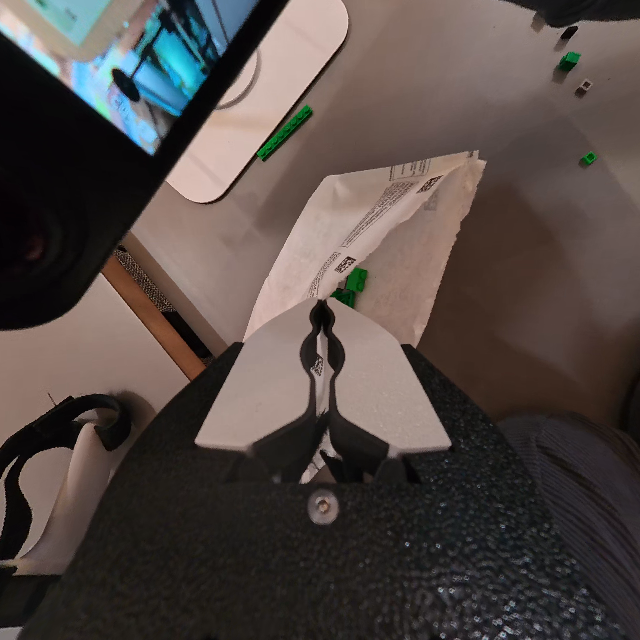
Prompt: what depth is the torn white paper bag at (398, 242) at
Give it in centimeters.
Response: 22.2 centimetres

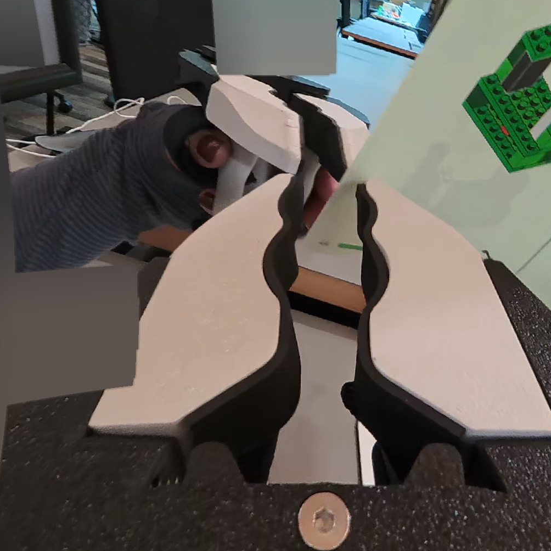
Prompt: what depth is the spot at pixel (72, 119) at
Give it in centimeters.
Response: 243.9 centimetres

